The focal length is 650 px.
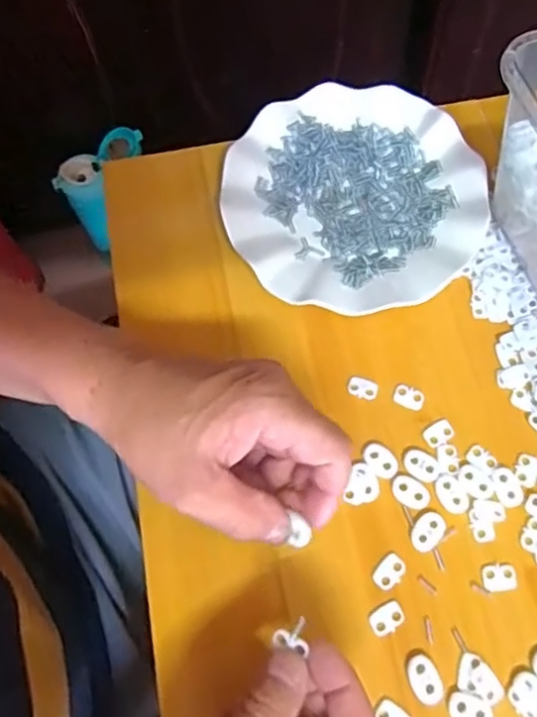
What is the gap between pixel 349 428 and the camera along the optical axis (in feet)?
1.353

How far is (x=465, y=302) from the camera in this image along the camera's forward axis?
0.432m

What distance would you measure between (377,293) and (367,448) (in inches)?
3.96

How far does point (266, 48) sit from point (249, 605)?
0.665 meters

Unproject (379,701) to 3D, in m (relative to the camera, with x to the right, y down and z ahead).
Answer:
(0.060, 0.178, 0.361)

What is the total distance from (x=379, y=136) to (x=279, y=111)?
78 millimetres

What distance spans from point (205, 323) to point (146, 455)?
0.465 feet

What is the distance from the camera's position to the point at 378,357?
424 mm

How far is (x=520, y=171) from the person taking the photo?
1.255ft

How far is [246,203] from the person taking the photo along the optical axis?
45.3 centimetres

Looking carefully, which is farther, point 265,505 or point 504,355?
point 504,355

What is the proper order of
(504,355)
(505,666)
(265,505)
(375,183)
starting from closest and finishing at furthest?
(265,505) → (505,666) → (504,355) → (375,183)

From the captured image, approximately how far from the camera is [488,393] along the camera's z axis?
41.4 cm

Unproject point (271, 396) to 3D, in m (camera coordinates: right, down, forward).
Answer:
(0.002, 0.017, 0.313)

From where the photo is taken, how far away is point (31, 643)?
359 millimetres

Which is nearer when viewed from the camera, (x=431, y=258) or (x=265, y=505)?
(x=265, y=505)

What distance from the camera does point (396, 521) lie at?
39.0cm

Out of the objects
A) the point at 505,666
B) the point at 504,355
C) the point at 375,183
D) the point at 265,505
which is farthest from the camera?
the point at 375,183

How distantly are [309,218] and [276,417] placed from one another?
0.643 feet

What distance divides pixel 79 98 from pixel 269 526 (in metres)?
0.668

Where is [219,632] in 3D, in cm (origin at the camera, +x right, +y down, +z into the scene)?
(-2.6, 14.8, 38.1)

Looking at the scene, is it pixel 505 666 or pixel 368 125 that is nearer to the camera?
pixel 505 666

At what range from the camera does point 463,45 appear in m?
0.768
